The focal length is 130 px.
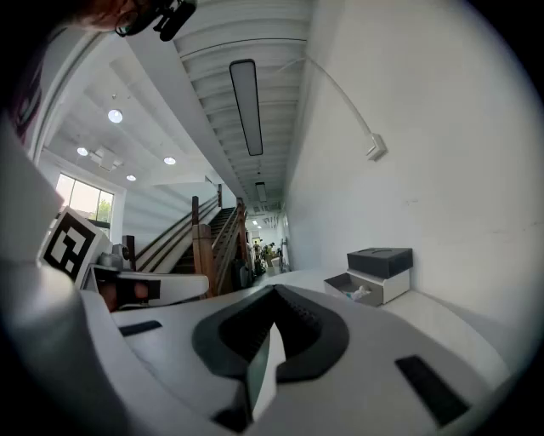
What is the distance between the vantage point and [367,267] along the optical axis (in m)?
0.406

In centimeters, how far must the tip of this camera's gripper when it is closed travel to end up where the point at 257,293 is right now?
1.8

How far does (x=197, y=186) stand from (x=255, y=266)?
328.5 centimetres

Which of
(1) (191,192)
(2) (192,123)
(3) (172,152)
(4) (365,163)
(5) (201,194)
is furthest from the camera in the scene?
(5) (201,194)

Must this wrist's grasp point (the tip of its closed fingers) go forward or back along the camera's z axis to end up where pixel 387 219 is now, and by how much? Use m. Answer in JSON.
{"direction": "forward", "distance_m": 0.330}

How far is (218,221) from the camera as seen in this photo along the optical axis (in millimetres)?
4046

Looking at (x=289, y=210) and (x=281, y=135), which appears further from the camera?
(x=289, y=210)

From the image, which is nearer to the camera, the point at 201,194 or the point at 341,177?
the point at 341,177

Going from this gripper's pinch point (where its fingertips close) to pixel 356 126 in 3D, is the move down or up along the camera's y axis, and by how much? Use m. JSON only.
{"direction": "up", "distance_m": 0.533}

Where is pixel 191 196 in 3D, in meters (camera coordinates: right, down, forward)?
(-2.550, -0.743, 3.536)

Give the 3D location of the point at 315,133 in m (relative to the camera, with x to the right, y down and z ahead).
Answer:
(0.376, -0.785, 0.997)

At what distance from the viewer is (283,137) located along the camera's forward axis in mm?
1883

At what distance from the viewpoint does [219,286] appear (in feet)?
5.976

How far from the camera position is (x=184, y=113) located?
0.976 metres

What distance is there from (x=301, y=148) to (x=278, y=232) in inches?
123.56

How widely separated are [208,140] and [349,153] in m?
1.683

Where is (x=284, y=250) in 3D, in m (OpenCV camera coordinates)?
(0.331, 0.986, 4.066)

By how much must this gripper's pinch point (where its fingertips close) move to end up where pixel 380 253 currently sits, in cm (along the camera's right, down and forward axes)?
(40.6, 7.1, 28.6)

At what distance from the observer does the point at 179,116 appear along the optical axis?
97.2 cm

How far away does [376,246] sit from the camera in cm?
51.4

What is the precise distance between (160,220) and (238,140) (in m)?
2.370

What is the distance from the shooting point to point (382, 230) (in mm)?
472

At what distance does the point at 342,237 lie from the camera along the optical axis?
846 mm

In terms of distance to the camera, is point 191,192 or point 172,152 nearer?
point 172,152

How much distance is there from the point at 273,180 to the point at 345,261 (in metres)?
2.846

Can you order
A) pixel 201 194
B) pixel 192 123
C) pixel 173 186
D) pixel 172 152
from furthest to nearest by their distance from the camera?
1. pixel 201 194
2. pixel 173 186
3. pixel 172 152
4. pixel 192 123

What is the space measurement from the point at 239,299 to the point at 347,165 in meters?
0.843
